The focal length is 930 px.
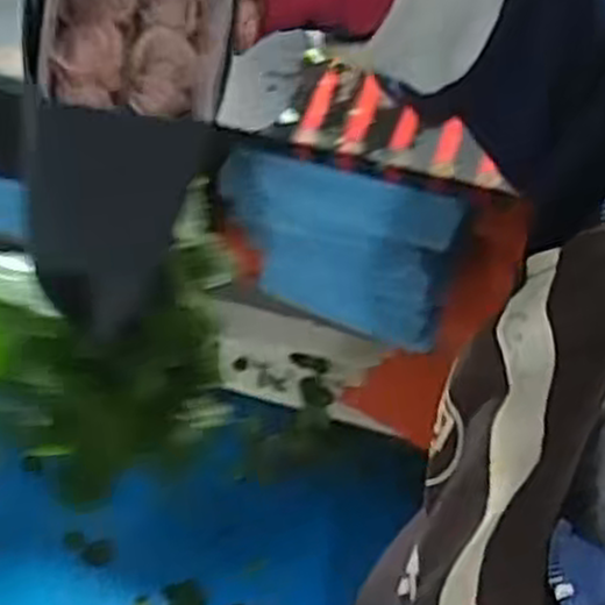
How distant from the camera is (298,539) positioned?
5.014 ft

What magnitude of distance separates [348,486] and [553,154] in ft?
3.75

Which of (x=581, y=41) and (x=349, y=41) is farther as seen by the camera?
(x=581, y=41)

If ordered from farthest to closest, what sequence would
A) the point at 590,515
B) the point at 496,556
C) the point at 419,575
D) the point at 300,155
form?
the point at 300,155
the point at 419,575
the point at 496,556
the point at 590,515

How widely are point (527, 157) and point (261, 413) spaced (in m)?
1.27

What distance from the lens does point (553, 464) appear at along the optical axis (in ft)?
0.96

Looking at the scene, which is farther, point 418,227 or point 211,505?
point 211,505

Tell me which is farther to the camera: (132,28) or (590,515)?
(132,28)

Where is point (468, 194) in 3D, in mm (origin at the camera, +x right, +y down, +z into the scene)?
(181, -117, 1012)

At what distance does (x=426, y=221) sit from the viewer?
1.10 m

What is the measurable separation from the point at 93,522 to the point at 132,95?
1.32 meters

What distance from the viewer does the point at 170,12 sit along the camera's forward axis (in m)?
0.39

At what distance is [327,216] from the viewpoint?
119.2 centimetres

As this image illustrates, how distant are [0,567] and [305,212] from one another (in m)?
0.82

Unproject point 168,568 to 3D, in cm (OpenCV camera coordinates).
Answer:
(-22.3, 44.1, 152.8)

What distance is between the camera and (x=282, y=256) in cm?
134.2

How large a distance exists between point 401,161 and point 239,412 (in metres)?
0.84

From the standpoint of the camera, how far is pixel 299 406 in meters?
1.67

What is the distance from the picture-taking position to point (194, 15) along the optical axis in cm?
39.3

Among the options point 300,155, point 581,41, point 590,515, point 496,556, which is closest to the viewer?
point 590,515

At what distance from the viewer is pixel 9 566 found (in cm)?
153.2

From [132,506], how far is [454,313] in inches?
26.82

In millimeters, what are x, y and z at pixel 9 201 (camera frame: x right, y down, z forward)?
(-454, -156, 1435)
